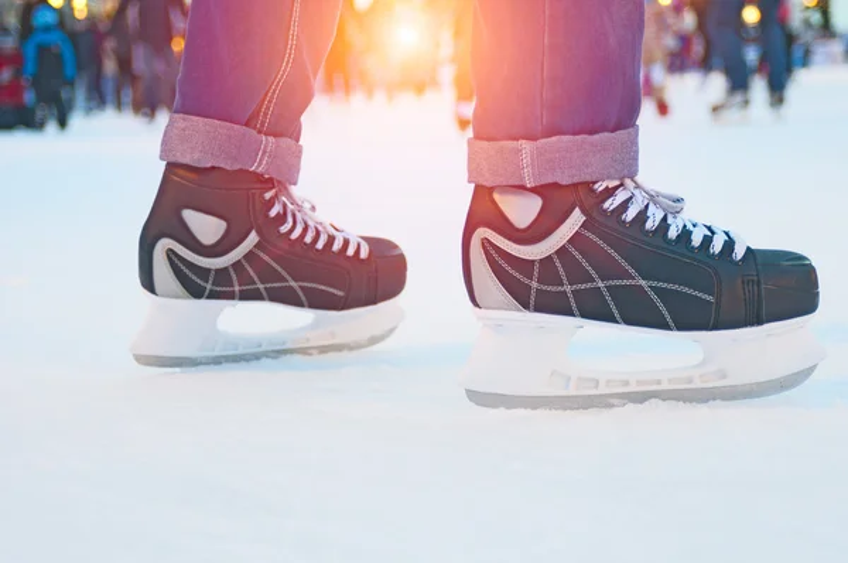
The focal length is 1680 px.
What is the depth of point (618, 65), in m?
1.415
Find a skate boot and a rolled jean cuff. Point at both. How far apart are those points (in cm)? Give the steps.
Skate boot: pixel (626, 290), depth ≈ 141.1 cm
Rolled jean cuff: pixel (554, 159), depth ≈ 139.9 cm
Difference in the image plane ≈ 12.5 cm
Depth difference = 141.1 − 139.9 = 1.2 cm
Straight-line distance = √(difference in the image plane² + depth difference²) = √(12.5² + 1.2²) = 12.6 cm
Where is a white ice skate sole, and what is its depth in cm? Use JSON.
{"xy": [563, 384], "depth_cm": 139.1}
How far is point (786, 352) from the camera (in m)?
1.404
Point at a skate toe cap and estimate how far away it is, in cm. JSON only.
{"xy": [787, 285], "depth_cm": 140.9}
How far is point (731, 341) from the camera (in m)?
1.407
